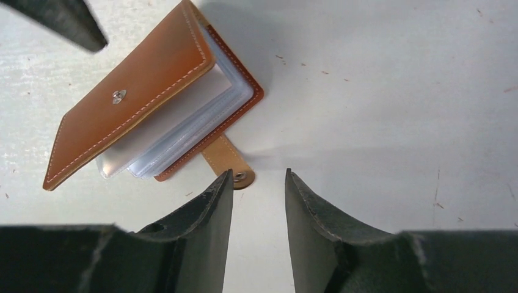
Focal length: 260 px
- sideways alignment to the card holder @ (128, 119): left 5.7 centimetres
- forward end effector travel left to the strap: 3.3 centimetres
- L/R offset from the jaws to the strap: left 2.6 centimetres
